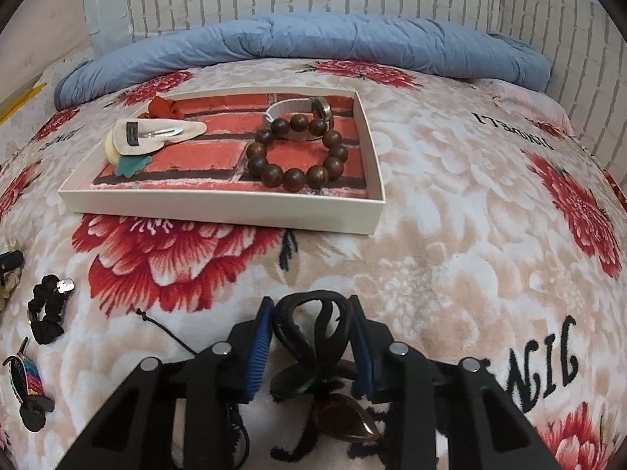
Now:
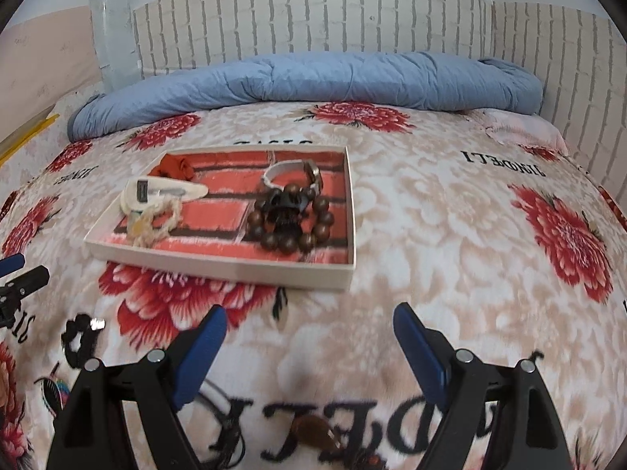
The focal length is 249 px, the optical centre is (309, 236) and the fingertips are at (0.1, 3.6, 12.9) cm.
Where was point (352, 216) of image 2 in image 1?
[373, 150]
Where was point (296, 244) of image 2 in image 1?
[305, 179]
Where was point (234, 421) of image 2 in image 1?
[232, 408]
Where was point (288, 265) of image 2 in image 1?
[298, 196]
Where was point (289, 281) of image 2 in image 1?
[299, 221]
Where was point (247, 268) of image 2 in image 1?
[246, 202]
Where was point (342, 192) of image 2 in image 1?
[354, 134]
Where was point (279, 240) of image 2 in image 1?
[284, 173]
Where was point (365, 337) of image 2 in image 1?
[397, 291]
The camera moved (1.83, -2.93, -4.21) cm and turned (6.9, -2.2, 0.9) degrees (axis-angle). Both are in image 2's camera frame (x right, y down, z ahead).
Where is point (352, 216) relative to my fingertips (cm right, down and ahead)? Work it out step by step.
In image 1: (373, 150)
Lens distortion: too large to triangulate
Depth ≈ 24.5 cm
Right of the camera ≈ 4.4 cm
Down from the camera ≈ -2.0 cm
Offset = (right, down, depth) - fingertips = (4.4, -2.0, 24.5) - (0.1, 3.6, 12.9) = (4.3, -5.6, 11.6) cm
Between the fingers? no
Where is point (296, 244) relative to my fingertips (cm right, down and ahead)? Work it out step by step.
In image 1: (305, 179)
Lens distortion: small
Corrected for the turn = (305, 179) rotated by (-6.9, 2.2, -0.9) degrees = (314, 210)
Disparity in y = 210 - 244 = -34 px
Pixels from centre = 210 - 236 = -26 px
Depth = (focal length × move down - pixels from centre × move ahead) / disparity = (249 × (-2.93) - (-26) × (-4.21)) / (-34) = (-729.57 - 109.46) / (-34) = -839.03 / (-34) = 24.7 cm
Right of the camera = (x - centre x) × depth / focal length = (296 - 309) × 24.7 / 249 = -1.3 cm
Down from the camera = (y - centre y) × depth / focal length = (244 - 236) × 24.7 / 249 = 0.8 cm
Offset = (right, down, depth) - fingertips = (-1.3, 0.8, 24.7) - (0.1, 3.6, 12.9) = (-1.4, -2.8, 11.8) cm
Between the fingers? no
